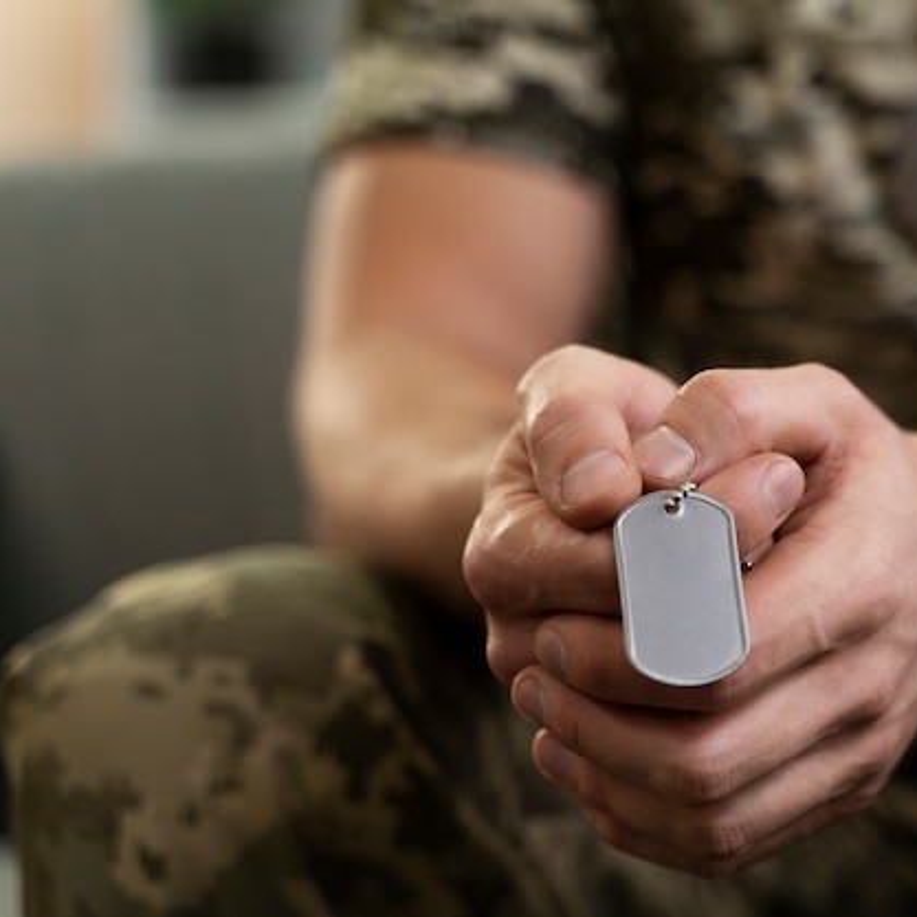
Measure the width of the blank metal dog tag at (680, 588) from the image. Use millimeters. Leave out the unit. 31
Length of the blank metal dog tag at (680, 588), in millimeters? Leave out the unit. 49
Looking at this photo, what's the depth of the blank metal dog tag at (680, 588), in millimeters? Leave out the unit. 628
